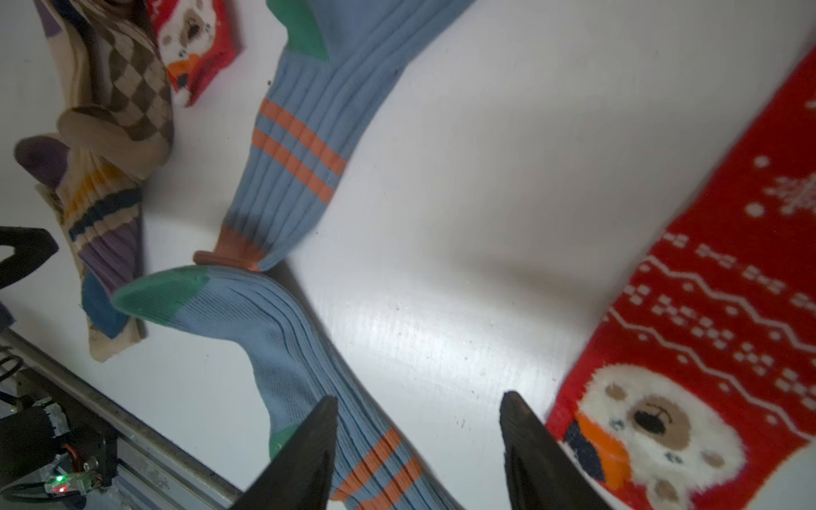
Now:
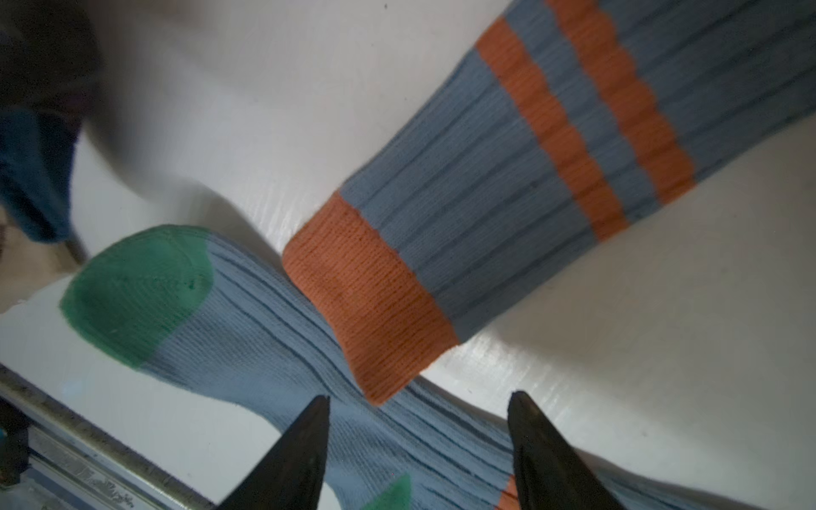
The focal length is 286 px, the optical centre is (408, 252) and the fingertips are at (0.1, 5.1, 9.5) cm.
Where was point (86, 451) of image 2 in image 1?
[145, 448]
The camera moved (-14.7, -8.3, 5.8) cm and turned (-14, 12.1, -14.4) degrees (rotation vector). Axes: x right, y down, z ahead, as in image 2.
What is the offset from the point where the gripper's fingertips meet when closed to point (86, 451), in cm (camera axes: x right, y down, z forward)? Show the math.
Match in image 1: (145, 448)
Lens distortion: small
With the camera's turn undone = (145, 448) rotated by (14, -12.1, 14.4) degrees = (7, 310)
Disparity in y = 310 − 451 = -141 px
Pixels from centre = 310 − 252 = 58 px
Depth = (focal length × move down − pixels from centre × move ahead) / disparity = (286 × (-8.3) − 58 × 5.8) / (-141) = (-2373.8 − 336.4) / (-141) = -2710.2 / (-141) = 19.2 cm
Right of the camera ≈ -21.7 cm
Down from the camera ≈ 12.5 cm
From the fingertips = (right, down, depth) − fingertips = (-21.7, 12.5, 19.2) − (0.1, 5.1, 9.5) = (-21.8, 7.4, 9.7) cm
If I closed now, would that point be between the fingertips? no
